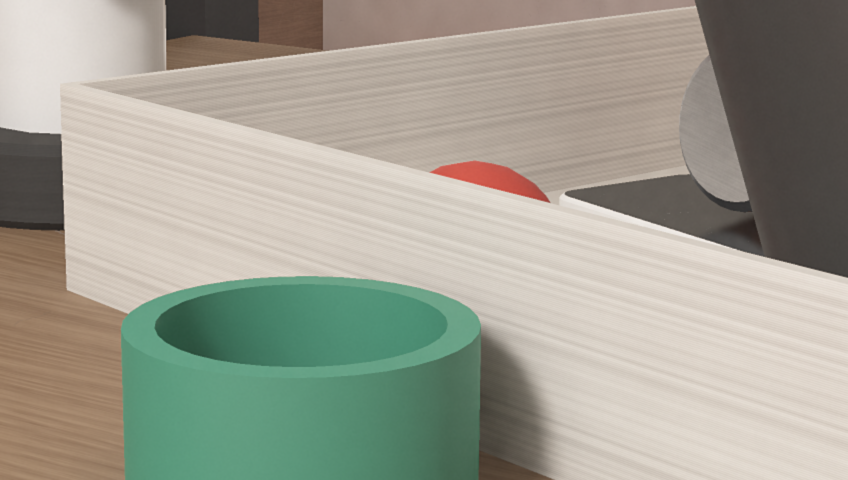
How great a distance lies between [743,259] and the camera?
50.3 centimetres

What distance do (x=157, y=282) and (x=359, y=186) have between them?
0.391ft

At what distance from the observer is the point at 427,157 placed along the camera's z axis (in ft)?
2.776

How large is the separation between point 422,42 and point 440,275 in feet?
0.848

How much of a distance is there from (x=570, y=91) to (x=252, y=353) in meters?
0.347

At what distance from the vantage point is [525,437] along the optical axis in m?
0.573

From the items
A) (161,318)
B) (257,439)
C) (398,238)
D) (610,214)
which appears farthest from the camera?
(610,214)

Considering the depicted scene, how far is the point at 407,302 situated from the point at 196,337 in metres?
0.058

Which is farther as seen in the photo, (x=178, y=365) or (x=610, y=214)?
(x=610, y=214)

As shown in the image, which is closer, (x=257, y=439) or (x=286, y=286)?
(x=257, y=439)

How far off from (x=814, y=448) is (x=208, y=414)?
14.5 centimetres

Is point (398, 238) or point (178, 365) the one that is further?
point (398, 238)

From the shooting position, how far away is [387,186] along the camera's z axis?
1.974ft

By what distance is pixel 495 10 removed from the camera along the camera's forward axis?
3785mm

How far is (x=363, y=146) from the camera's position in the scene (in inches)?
32.38

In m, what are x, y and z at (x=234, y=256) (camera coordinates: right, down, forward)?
(-0.061, 0.005, 0.666)

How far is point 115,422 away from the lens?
60.9 cm

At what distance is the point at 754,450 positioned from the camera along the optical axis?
51.0 cm

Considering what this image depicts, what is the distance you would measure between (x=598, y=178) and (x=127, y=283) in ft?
0.888

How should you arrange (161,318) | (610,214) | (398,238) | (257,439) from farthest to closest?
1. (610,214)
2. (398,238)
3. (161,318)
4. (257,439)

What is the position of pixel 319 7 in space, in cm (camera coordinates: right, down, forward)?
(-20.4, -45.5, 407.4)

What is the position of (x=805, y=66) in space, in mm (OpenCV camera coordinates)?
(95, -43, 518)

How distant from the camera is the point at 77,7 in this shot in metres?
0.836
